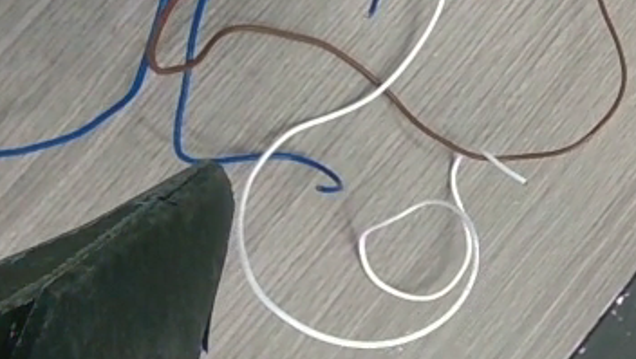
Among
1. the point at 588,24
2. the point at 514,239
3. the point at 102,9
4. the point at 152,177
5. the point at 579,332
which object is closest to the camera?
the point at 102,9

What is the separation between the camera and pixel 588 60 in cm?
29.7

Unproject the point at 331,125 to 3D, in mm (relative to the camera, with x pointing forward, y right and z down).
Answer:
(273, 5, -19)

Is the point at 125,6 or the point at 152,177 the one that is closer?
the point at 125,6

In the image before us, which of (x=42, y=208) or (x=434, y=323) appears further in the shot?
(x=434, y=323)

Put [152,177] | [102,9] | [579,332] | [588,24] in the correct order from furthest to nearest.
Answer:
[579,332] > [588,24] > [152,177] > [102,9]

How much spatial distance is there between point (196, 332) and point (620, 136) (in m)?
0.23

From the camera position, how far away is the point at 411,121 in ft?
0.93

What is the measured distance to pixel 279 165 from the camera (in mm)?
272

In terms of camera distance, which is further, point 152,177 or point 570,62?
point 570,62

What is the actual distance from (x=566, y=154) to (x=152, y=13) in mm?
169

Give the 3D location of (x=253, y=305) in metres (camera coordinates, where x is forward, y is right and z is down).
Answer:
(0.289, -0.020, 0.043)

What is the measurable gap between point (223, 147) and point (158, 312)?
145 millimetres

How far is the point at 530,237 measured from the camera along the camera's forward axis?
1.050 feet

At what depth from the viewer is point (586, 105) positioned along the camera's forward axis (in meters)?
0.30

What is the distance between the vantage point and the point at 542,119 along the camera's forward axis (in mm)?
300

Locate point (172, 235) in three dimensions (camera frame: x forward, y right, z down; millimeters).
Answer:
(127, -21, 8)

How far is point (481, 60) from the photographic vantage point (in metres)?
0.28

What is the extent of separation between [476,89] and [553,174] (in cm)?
5.6

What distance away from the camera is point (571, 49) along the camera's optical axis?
29.3 centimetres

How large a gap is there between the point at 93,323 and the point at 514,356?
26.9 cm

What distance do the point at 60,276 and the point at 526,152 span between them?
0.23 m

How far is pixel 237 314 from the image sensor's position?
11.35 inches
